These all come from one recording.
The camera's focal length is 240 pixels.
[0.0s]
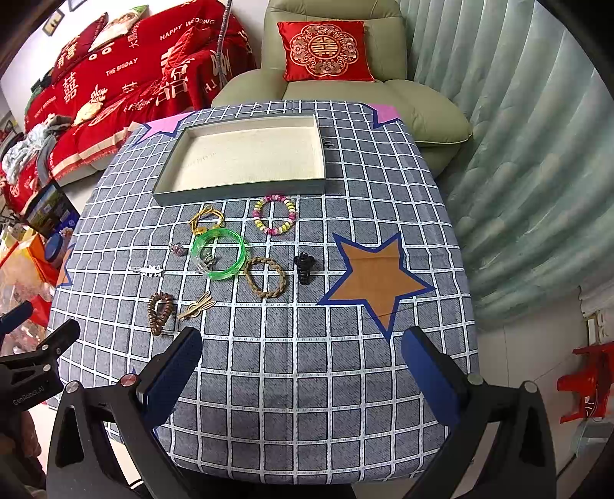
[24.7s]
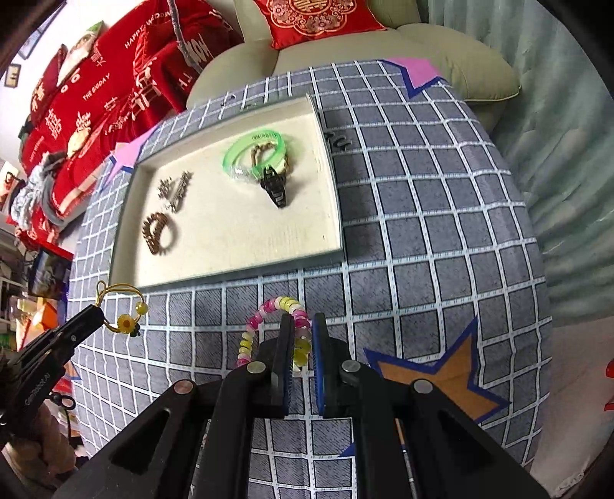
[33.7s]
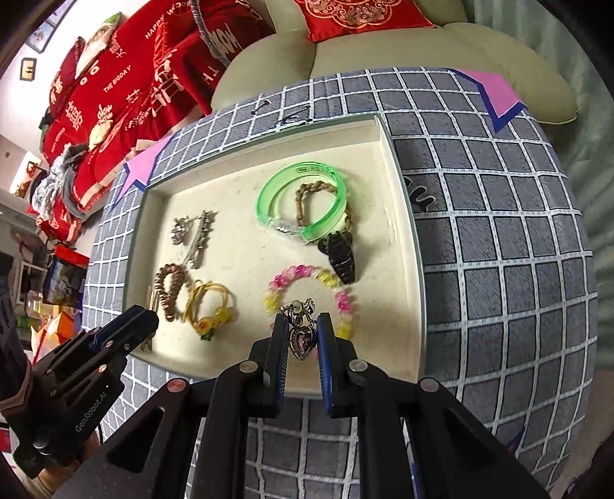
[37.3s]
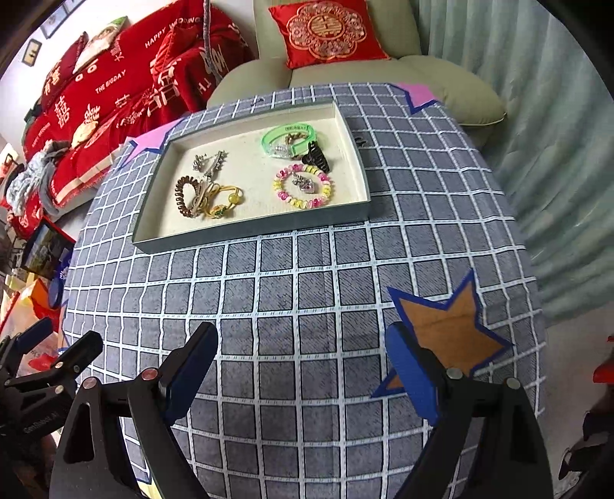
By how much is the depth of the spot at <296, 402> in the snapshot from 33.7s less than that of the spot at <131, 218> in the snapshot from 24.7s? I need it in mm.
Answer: 117 mm
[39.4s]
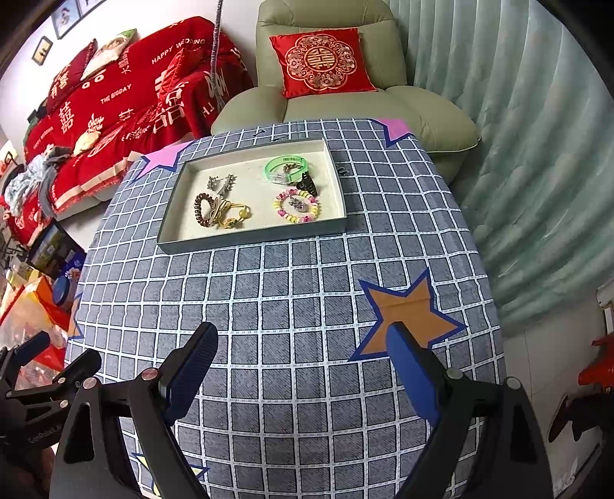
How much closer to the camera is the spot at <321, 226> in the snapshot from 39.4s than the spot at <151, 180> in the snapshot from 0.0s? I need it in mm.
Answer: 76 mm
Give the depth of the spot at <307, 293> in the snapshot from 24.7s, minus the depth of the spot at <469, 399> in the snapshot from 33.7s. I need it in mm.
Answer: 84 mm
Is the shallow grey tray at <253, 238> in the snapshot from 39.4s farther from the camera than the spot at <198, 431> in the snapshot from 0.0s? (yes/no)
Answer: Yes
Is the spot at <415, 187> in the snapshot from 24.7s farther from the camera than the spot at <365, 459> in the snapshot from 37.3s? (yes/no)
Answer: Yes
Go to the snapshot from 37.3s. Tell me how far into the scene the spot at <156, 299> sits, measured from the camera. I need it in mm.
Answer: 244 mm
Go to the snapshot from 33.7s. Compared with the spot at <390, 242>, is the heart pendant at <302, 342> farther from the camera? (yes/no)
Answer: No
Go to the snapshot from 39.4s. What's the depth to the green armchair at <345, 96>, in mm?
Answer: 778 mm
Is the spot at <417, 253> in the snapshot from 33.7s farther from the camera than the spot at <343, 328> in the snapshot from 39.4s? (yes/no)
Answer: No
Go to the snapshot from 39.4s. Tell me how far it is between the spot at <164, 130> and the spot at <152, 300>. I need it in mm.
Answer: 858 mm
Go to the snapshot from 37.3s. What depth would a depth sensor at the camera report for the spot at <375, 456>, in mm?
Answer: 152 mm
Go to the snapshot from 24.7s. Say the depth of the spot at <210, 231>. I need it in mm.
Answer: 242 mm
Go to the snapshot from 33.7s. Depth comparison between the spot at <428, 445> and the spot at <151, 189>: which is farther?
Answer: The spot at <151, 189>
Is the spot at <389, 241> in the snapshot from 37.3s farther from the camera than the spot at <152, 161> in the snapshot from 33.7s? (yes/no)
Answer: No
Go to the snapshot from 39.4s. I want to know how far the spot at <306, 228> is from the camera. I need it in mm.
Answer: 318 mm
